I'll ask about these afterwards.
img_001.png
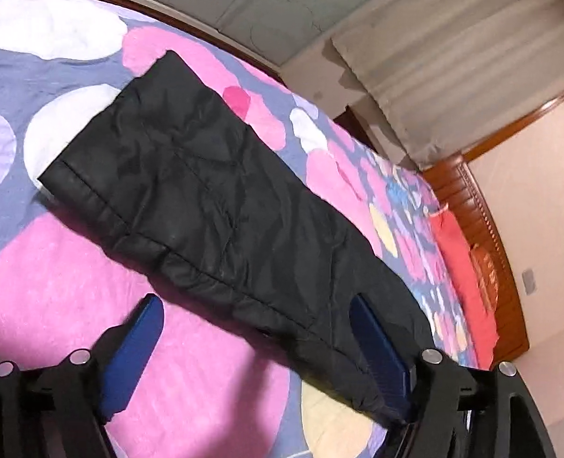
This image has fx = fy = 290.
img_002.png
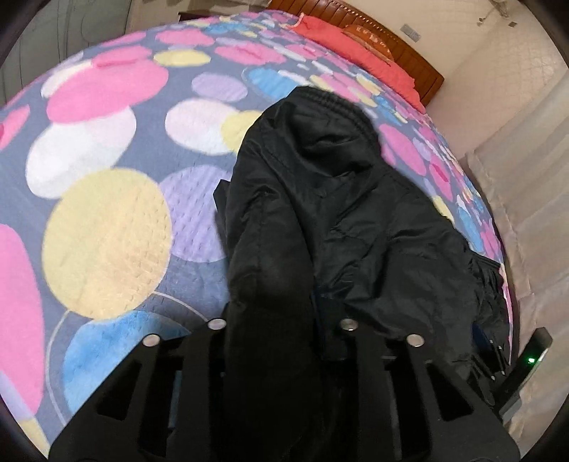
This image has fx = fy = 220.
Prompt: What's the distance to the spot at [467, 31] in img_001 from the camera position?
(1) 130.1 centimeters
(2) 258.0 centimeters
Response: 1

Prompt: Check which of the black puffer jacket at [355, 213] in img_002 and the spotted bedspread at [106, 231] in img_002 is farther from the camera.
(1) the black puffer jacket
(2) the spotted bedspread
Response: 1

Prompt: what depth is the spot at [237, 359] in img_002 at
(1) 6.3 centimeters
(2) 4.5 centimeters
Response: 1

